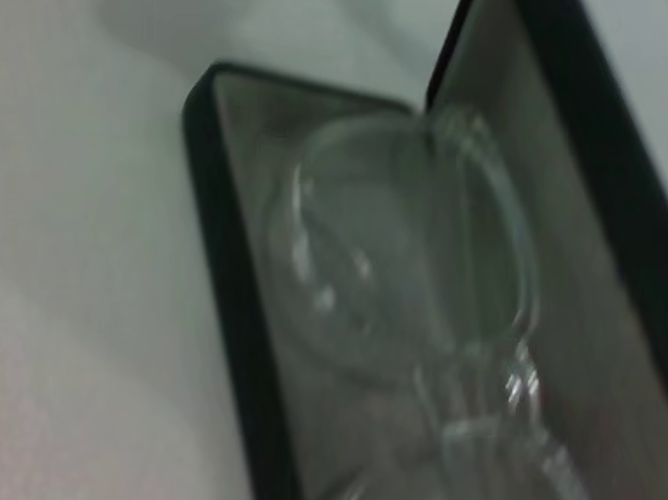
the point at (569, 116) depth estimate	23.4 centimeters
distance the point at (266, 395) to the point at (210, 275)	3.5 centimeters
measured distance the point at (179, 465) to the point at (569, 116)	11.3 centimeters
the point at (179, 465)/the point at (224, 44) farther from lens	The point at (224, 44)
